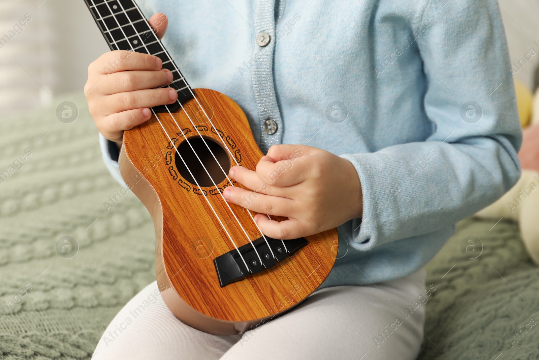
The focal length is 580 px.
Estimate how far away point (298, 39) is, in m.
0.543
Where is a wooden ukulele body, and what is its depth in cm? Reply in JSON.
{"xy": [201, 225], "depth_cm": 47.5}
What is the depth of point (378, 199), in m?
0.497
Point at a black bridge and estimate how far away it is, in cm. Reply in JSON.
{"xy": [237, 265], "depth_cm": 46.1}
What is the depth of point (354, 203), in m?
0.496
